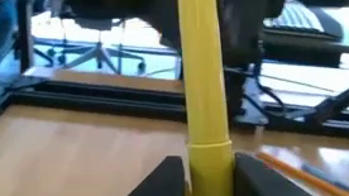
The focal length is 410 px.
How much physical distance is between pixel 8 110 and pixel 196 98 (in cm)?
60.1

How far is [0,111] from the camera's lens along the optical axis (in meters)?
0.628

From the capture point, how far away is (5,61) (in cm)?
271.4

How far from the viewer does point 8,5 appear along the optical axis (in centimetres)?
220.9

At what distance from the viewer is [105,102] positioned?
665mm

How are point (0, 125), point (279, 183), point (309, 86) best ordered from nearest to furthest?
point (279, 183) < point (0, 125) < point (309, 86)

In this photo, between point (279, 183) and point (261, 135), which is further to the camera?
point (261, 135)

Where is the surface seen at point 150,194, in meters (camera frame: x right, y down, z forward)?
(-0.004, 0.018, 0.078)

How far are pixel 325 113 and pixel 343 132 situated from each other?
0.138ft

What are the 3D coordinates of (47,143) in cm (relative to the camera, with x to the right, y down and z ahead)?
(-17.6, 6.3, 56.4)

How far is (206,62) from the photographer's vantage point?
0.101 meters

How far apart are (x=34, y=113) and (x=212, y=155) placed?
0.586 metres

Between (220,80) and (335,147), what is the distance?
57.7 centimetres

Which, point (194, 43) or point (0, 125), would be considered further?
point (0, 125)

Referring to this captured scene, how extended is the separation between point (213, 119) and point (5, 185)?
44.1cm

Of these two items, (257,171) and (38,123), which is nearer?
(257,171)

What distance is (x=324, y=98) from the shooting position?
695 mm

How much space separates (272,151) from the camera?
597mm

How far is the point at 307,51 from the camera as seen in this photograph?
0.902 meters

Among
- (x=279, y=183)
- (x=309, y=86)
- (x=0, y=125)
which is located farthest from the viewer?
(x=309, y=86)

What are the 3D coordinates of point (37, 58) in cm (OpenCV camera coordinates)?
(-87.9, -25.1, 260.2)

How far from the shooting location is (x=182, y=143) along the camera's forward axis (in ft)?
1.968

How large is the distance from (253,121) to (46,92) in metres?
0.341
